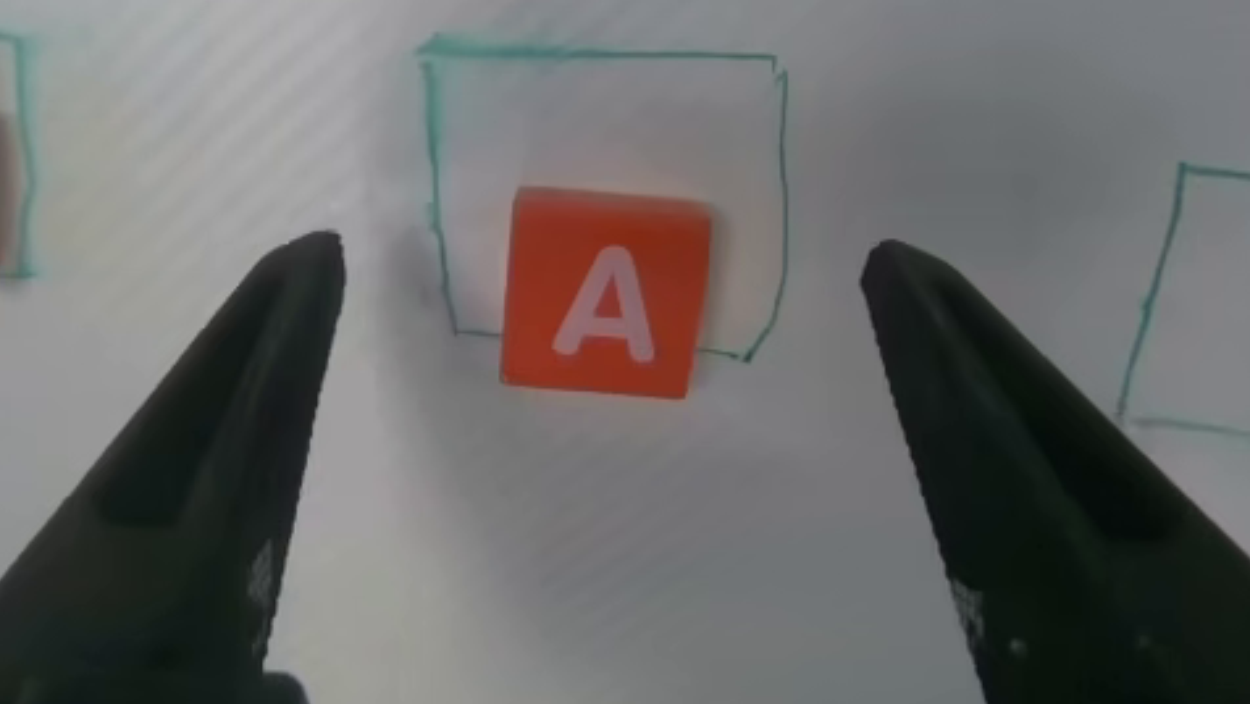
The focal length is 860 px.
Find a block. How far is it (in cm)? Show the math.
Pixel: (607, 261)
Opposite edges: (508, 284), (702, 301)
Size in the image = sqrt((702 - 508)**2 + (301 - 284)**2) = 195 px
True size ~ 3.0 cm
Distance = focal length * true size / size in the image = 860 * 3.0 / 195 = 13.2 cm
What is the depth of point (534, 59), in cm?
13.4
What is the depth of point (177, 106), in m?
0.138
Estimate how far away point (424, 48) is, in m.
0.134
